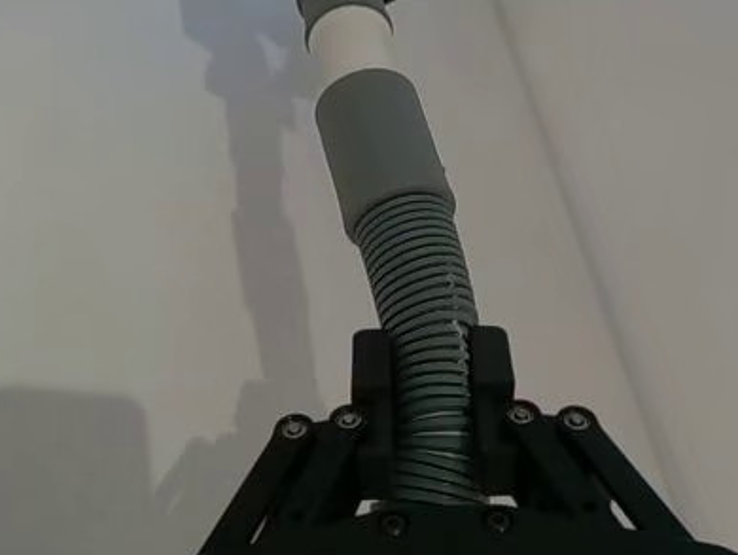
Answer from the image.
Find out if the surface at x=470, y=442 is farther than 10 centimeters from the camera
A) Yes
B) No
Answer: A) Yes
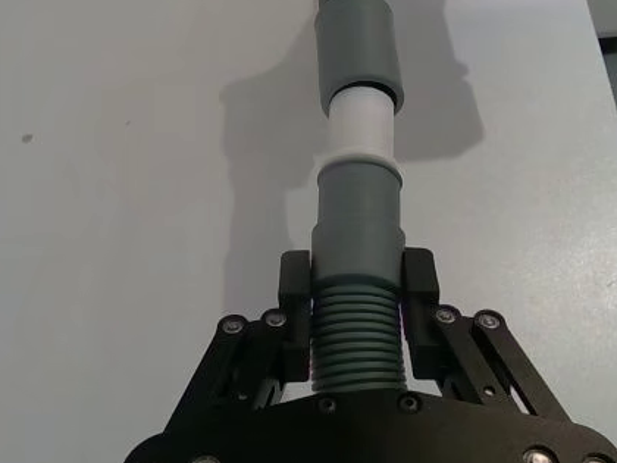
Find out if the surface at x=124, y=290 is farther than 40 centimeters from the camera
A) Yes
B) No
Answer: B) No
